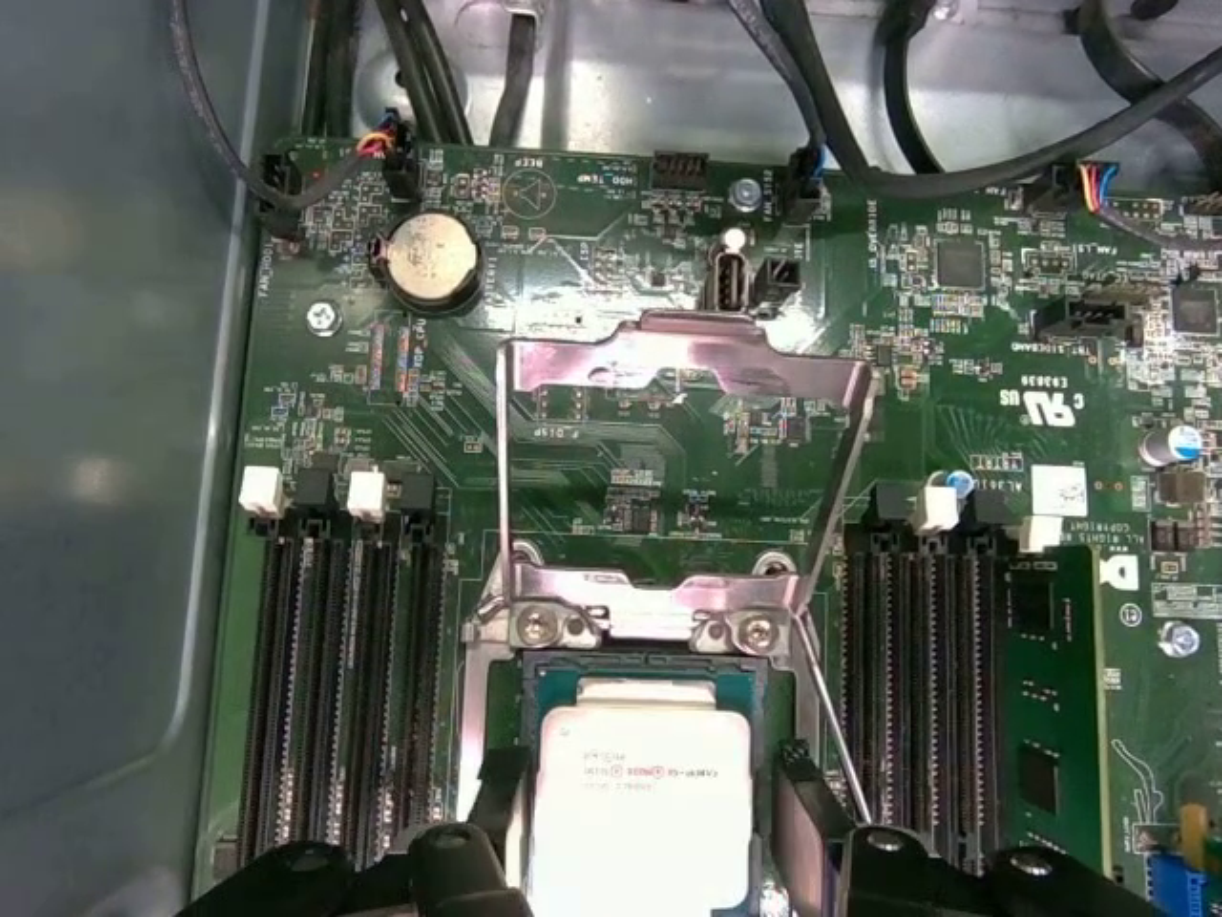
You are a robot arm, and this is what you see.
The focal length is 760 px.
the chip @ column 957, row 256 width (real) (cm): 1.2
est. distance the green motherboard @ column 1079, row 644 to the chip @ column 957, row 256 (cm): 9.2
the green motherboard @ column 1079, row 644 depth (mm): 139
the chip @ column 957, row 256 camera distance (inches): 7.0
